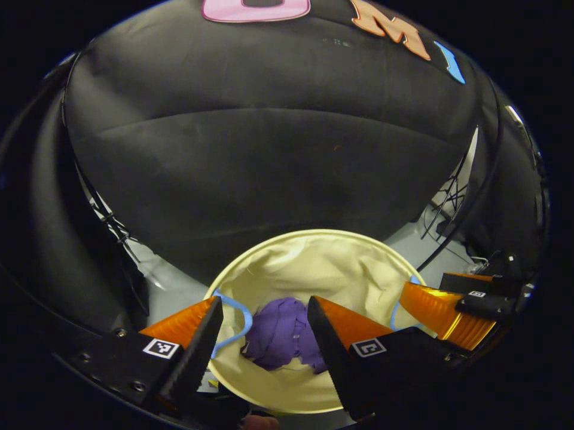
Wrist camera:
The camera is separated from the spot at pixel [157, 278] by 30.6 inches.
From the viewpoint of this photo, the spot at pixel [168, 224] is 17.5 inches away.
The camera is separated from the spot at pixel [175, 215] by 17.0 inches.
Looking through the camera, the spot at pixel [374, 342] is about 2.8 inches away.
